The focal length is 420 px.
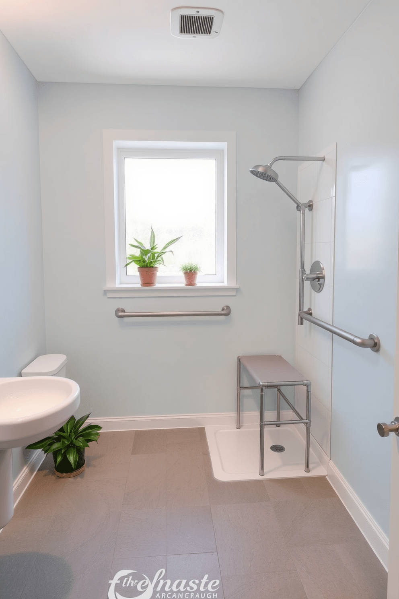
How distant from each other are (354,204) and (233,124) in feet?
3.63

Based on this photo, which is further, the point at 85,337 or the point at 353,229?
the point at 85,337

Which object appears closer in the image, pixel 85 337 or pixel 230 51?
pixel 230 51

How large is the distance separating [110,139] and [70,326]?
3.85 feet

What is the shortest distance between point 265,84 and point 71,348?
6.59 feet

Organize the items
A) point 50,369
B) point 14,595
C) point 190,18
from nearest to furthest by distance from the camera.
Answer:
point 14,595
point 190,18
point 50,369

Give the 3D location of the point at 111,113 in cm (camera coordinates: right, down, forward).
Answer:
(-53, -112, 250)

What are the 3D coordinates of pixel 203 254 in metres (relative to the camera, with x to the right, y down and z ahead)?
(0.03, -0.30, 2.82)

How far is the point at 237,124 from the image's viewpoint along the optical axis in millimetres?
2580

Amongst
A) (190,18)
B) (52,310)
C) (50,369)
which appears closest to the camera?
(190,18)

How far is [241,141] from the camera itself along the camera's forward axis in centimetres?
259

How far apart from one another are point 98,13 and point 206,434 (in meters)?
2.29

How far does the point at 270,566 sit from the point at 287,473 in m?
0.67

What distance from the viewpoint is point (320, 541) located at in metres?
1.70

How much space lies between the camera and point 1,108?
1.88m

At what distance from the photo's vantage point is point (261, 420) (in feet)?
6.88

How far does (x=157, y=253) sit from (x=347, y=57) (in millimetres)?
1452

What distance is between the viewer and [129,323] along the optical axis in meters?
2.64

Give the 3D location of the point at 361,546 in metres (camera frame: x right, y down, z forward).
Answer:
(0.65, 0.99, 1.67)

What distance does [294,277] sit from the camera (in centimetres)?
271

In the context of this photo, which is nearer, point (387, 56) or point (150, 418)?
point (387, 56)

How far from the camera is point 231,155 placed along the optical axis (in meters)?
2.59

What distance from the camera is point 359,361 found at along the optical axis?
180 centimetres
